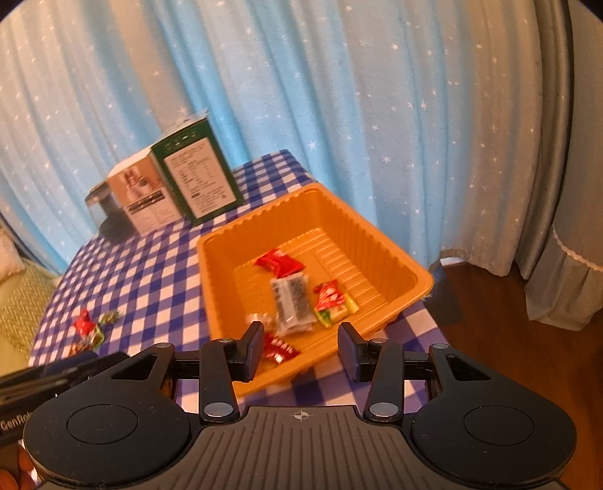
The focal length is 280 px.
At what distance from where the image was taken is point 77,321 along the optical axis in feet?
1.40

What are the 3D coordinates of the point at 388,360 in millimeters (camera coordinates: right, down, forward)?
(27, 30, 80)

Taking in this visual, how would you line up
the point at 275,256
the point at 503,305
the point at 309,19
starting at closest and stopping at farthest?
the point at 275,256
the point at 309,19
the point at 503,305

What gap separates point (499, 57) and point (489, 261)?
87.4cm

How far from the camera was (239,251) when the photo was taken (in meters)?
0.43

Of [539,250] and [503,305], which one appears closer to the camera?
[539,250]

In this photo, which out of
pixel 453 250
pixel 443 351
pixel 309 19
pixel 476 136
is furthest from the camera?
pixel 453 250

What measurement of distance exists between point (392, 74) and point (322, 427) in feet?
2.73

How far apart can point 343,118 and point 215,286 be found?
0.65 m

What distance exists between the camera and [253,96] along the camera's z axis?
67.7 centimetres

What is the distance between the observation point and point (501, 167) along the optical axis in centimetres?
79.9

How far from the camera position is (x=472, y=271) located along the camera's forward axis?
1165 millimetres

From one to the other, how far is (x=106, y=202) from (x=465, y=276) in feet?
4.67

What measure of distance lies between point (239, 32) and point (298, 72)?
0.22 m

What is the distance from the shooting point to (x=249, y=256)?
440 millimetres

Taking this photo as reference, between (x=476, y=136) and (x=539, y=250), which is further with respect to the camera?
(x=539, y=250)

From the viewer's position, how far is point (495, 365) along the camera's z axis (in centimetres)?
84.1

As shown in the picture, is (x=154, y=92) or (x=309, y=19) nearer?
(x=309, y=19)

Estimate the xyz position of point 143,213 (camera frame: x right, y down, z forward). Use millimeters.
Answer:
(-385, -117, 612)

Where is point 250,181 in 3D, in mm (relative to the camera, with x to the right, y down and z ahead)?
(-121, -195, 666)

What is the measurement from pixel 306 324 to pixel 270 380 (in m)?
0.10

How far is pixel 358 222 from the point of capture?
1.103ft

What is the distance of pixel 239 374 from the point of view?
0.09 metres
